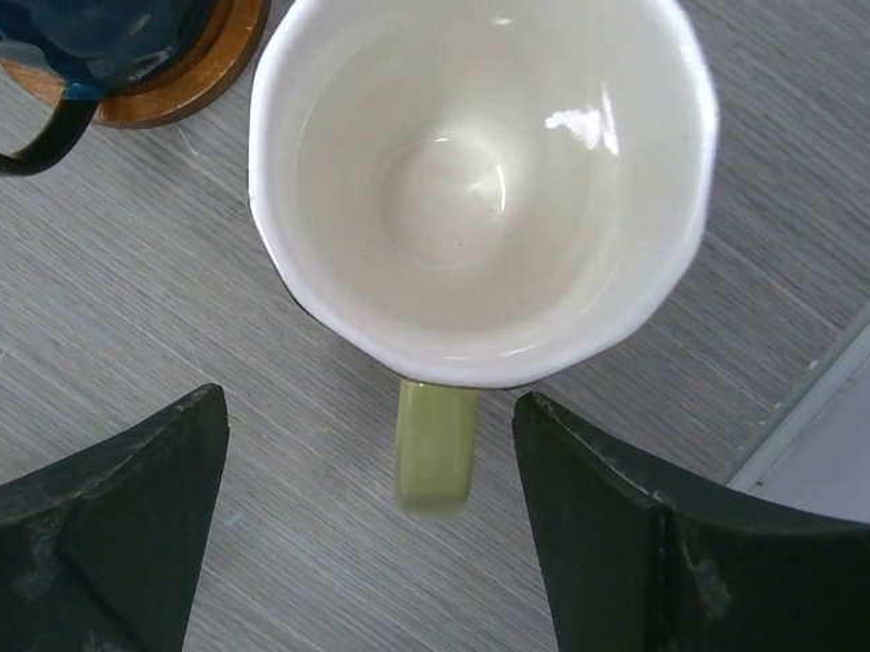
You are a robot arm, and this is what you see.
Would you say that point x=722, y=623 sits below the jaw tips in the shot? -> Yes.
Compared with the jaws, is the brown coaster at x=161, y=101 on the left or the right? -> From what I can see, left.
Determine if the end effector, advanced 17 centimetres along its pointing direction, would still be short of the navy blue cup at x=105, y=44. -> no
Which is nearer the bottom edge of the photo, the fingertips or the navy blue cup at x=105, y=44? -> The fingertips are closer to the bottom edge than the navy blue cup at x=105, y=44.
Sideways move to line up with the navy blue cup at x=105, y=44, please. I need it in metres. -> 0.075 metres to the left or so.
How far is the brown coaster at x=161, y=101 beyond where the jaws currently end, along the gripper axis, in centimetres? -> The brown coaster at x=161, y=101: 11.9 centimetres.
